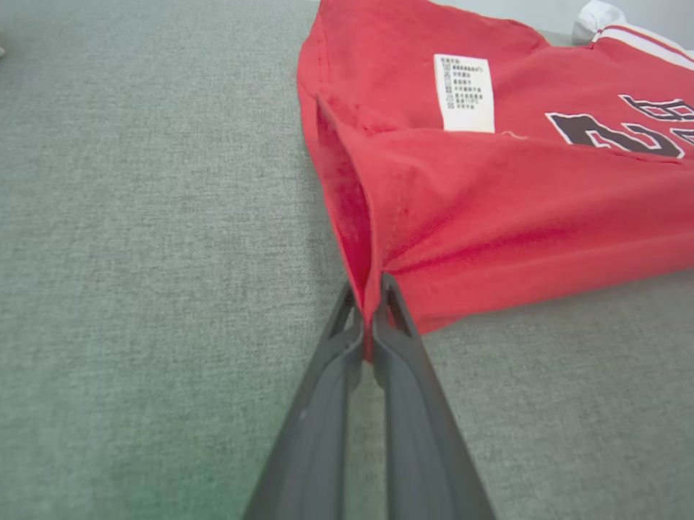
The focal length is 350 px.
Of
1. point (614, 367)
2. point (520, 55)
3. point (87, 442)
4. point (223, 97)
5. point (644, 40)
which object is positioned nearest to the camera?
point (87, 442)

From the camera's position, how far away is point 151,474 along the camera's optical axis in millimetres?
91

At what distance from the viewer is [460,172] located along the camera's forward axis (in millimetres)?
143

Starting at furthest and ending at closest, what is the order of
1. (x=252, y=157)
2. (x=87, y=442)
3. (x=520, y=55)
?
1. (x=520, y=55)
2. (x=252, y=157)
3. (x=87, y=442)

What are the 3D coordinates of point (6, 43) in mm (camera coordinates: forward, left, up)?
(197, 192, 122)

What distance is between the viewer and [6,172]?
13.8 centimetres

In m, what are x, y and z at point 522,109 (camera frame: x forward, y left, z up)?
(0.209, -0.106, 0.091)

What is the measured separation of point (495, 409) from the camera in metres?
0.11

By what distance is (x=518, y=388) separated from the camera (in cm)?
11.4

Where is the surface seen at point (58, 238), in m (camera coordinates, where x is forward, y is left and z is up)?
(0.124, 0.101, 0.007)

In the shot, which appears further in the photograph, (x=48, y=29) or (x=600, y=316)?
(x=48, y=29)

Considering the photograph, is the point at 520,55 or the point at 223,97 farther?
the point at 520,55

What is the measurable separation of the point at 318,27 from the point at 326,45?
19mm

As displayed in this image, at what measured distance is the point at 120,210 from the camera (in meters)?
0.13

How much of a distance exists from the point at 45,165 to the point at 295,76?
12.6cm

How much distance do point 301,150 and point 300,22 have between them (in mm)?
154

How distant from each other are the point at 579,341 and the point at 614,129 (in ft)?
0.51

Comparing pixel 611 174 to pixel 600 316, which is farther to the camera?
pixel 611 174

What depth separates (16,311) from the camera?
4.30 inches

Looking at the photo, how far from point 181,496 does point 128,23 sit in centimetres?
27.0

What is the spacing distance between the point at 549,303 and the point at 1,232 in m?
0.20

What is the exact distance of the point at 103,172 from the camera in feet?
0.47

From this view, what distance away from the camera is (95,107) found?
0.17m
